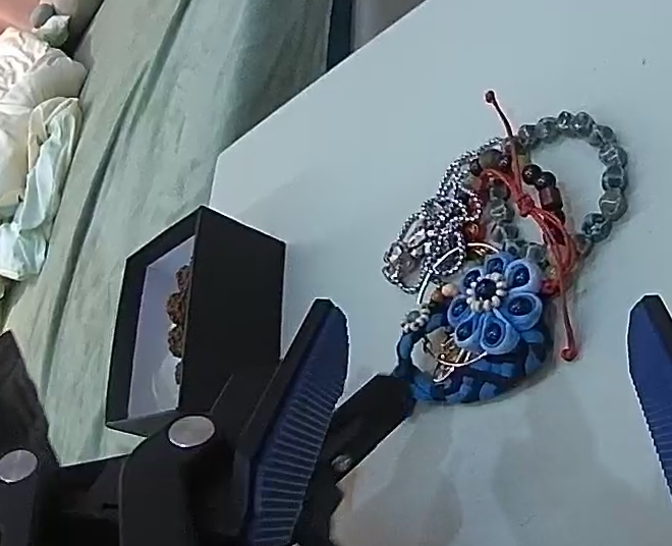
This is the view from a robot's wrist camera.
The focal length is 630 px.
What's the spatial distance between the spot at (57, 92) and the spot at (287, 244)? Measure in millimeters. Answer in JSON. -> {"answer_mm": 1114}
At what distance from the camera does the spot at (130, 492) appear? Measure in millimeters. Answer in JSON. -> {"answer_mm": 76}
Depth check: is the spot at (287, 244) in front of the spot at (70, 208) from the camera's point of view? Answer in JSON. -> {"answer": true}
Estimate depth: the spot at (18, 396). Measure in millimeters. Answer in JSON. -> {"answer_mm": 184}
Pick the nearer of the spot at (57, 92) and the spot at (607, 449). Answer in JSON. -> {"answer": "spot at (607, 449)"}
Next, the distance between the spot at (130, 492) and the spot at (150, 494). Measure in millimeters. Answer in JSON. -> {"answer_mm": 3}
Q: distance between the spot at (18, 396) and the spot at (70, 208)? Measure in millimeters. Answer in JSON. -> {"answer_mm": 838}
Range to the spot at (150, 494)? Measure in millimeters. Answer in JSON. -> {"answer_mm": 76}
